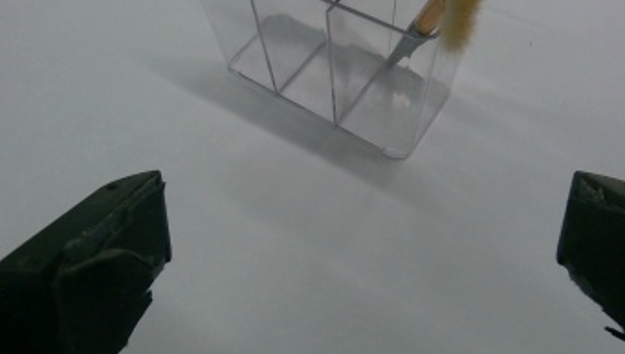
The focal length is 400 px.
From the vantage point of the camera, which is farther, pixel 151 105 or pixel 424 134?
pixel 151 105

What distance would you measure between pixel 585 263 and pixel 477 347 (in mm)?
105

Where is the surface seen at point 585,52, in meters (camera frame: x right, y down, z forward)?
(0.163, -0.074, 0.230)

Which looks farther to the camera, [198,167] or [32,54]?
[32,54]

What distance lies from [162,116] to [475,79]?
18.6 centimetres

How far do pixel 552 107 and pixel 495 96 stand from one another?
3.1 centimetres

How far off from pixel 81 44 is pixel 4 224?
5.04 inches

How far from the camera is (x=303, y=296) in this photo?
0.604 feet

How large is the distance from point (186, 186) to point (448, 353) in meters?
0.151

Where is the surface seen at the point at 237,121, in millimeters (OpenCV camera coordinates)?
(-43, -32, 231)

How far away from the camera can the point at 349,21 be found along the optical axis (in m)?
0.144

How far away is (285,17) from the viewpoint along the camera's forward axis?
16.6 cm

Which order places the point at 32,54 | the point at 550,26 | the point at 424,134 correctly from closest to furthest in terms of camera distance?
the point at 424,134, the point at 550,26, the point at 32,54

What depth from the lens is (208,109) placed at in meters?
0.237

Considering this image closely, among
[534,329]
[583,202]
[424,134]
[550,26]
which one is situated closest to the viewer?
[583,202]

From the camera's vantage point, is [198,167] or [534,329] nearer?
[534,329]

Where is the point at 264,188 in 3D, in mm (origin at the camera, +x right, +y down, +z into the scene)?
(-25, 6, 211)

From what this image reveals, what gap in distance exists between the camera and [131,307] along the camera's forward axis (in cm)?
7.5

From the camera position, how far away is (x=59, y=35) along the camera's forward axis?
27.7cm

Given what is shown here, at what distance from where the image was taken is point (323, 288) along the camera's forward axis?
185 millimetres

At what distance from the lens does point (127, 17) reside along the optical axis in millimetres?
280

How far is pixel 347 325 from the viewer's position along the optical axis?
0.177m
